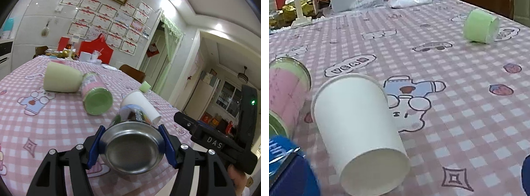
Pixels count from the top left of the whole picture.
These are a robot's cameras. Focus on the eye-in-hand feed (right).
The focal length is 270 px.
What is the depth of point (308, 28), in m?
0.770
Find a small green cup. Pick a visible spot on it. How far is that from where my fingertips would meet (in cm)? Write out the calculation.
Where the fingertips would meet: at (416, 155), depth ≈ 12.9 cm
Small green cup: at (480, 26), depth ≈ 44.3 cm
Ahead = object depth - fingertip depth = 44.3 - 12.9 = 31.4 cm
Right of the fingertips ≈ 11.3 cm
Down from the fingertips ≈ -12.9 cm
Total distance = sqrt(ahead^2 + right^2 + down^2) = sqrt(31.4^2 + 11.3^2 + (-12.9)^2) = 35.8 cm
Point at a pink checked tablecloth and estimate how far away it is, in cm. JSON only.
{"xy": [502, 127], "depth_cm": 25.3}
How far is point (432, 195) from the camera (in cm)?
18.9
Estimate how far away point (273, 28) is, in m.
0.905
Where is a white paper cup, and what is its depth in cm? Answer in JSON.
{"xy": [360, 136], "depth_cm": 17.7}
